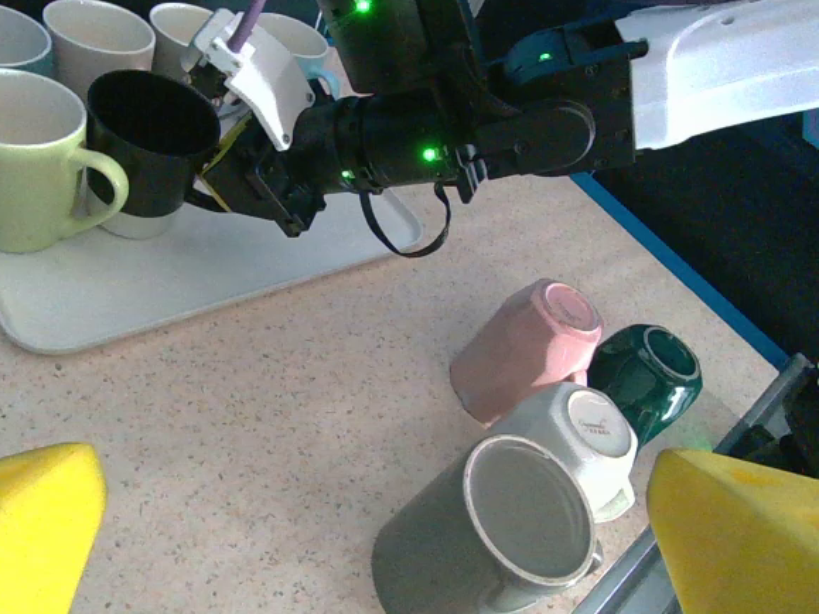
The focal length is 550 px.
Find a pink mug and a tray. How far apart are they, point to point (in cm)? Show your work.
Pink mug: pixel (541, 338), depth ≈ 38.5 cm
Tray: pixel (101, 287), depth ≈ 39.3 cm
Difference in the image plane ≈ 31.4 cm
Depth difference = 39.3 - 38.5 = 0.8 cm
Straight-line distance = √(difference in the image plane² + depth difference²) = √(31.4² + 0.8²) = 31.4 cm
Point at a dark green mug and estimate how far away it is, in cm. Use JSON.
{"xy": [644, 367], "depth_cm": 39.3}
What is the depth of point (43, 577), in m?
0.078
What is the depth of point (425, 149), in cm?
30.0
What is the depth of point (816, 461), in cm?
40.8
